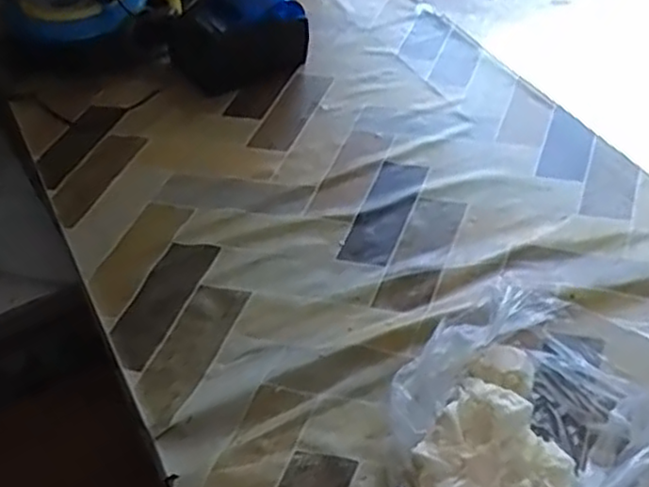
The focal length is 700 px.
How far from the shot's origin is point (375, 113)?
2.824 ft

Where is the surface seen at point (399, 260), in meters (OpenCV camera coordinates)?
(0.074, 0.017, 0.693)

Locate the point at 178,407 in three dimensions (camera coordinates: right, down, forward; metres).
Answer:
(-0.122, 0.137, 0.571)

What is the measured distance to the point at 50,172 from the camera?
78.4 centimetres

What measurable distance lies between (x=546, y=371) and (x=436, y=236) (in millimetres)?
182

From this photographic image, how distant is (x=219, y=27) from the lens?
85.6 cm

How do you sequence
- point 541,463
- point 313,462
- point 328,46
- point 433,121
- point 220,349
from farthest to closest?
point 328,46 > point 433,121 > point 220,349 > point 313,462 > point 541,463

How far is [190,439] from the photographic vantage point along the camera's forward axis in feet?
1.824

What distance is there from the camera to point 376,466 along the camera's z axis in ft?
1.781

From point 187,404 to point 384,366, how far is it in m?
0.173

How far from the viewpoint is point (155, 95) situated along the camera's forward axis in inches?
33.45

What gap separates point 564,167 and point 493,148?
8.0cm

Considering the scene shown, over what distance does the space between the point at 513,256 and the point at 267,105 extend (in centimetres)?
35.9

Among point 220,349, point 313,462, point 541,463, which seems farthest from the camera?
point 220,349

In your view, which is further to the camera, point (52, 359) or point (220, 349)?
point (52, 359)

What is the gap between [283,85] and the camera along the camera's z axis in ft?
2.933

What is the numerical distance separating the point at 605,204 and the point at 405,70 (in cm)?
30.8

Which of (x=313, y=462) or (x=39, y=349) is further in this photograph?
(x=39, y=349)

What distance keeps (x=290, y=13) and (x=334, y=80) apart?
0.320 feet

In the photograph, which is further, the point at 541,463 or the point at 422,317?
the point at 422,317

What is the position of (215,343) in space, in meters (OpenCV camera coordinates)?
(-0.099, 0.091, 0.624)

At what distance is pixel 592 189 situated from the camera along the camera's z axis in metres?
0.764

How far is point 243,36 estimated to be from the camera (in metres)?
0.867
